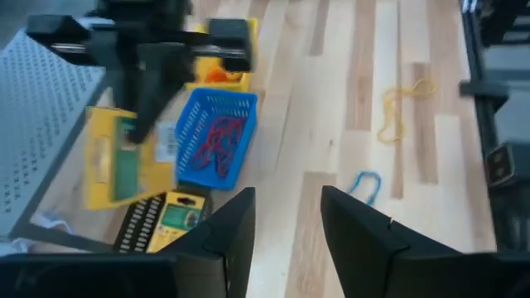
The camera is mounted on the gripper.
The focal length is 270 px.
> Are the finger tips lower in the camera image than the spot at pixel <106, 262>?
No.
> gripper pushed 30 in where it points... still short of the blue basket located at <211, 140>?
no
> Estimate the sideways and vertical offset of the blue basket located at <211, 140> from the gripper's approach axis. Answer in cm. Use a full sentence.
The in-plane displacement from the gripper axis to the blue basket located at <211, 140> amounts to 10.3 cm left and 7.9 cm down.
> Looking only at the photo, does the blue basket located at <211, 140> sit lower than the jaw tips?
No.
